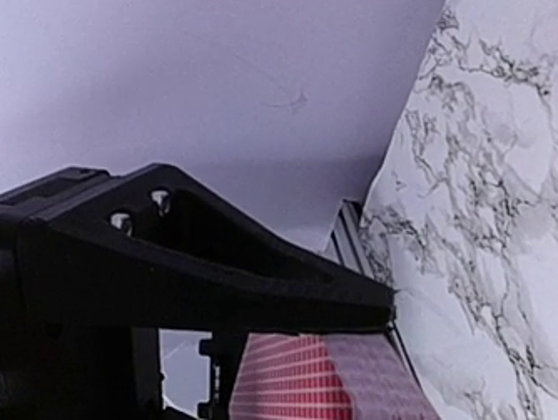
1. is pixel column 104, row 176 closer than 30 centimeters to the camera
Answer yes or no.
Yes
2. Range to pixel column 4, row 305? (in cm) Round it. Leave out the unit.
11
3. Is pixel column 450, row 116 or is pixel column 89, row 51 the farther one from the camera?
pixel column 89, row 51
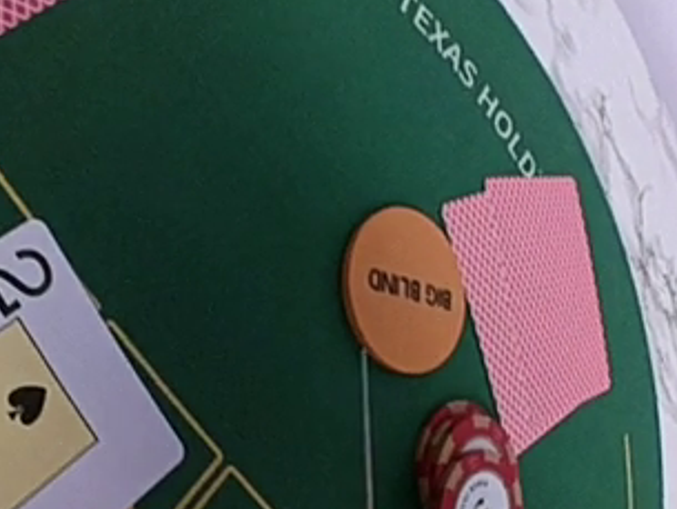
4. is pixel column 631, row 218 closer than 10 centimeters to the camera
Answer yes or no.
No
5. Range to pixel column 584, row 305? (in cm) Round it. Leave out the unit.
29
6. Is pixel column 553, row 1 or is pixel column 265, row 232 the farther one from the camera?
pixel column 553, row 1
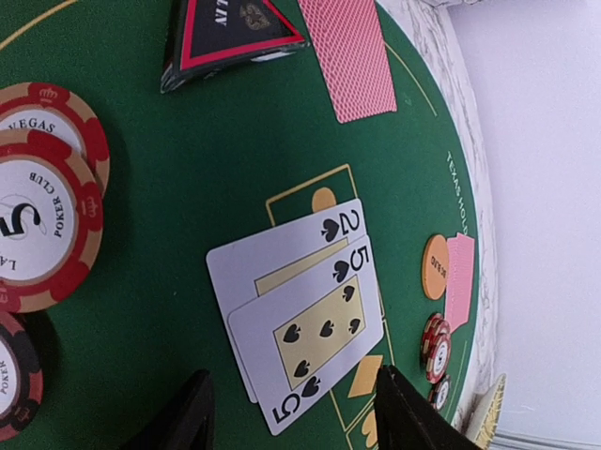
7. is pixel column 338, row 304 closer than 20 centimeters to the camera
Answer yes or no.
Yes
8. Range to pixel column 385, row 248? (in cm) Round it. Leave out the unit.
18
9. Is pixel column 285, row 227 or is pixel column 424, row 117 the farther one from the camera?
pixel column 424, row 117
